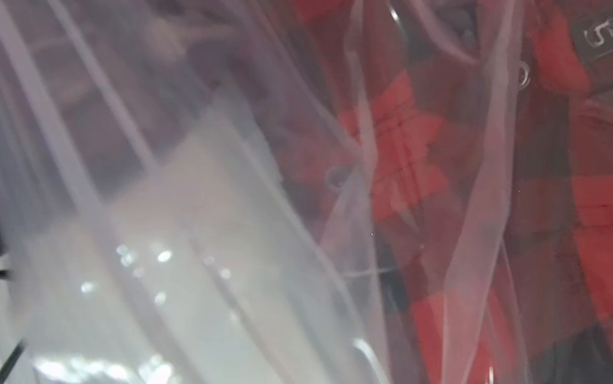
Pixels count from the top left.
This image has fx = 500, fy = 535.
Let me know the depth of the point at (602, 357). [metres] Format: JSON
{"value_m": 0.201}
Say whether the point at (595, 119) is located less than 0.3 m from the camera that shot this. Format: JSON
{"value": true}
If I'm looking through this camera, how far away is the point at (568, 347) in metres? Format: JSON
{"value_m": 0.204}
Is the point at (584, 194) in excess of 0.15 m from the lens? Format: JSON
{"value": true}
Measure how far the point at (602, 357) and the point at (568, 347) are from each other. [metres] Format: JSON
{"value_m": 0.016}
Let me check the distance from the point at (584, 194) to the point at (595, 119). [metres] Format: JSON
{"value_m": 0.036}
